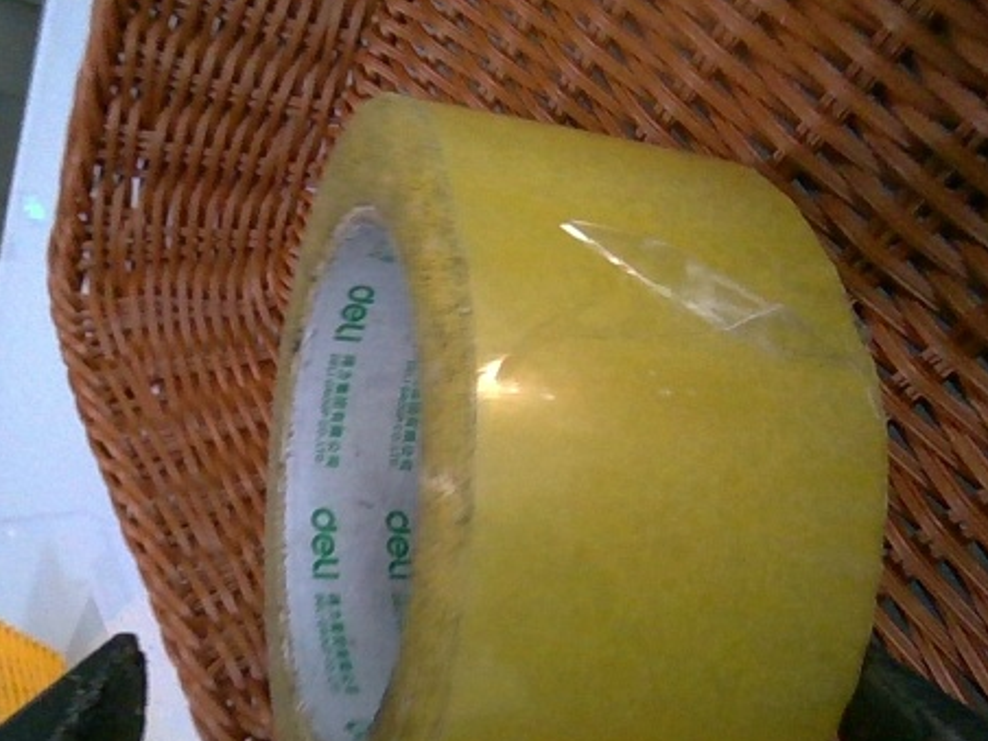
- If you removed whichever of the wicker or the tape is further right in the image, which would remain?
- The tape
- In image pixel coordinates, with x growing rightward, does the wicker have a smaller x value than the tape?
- No
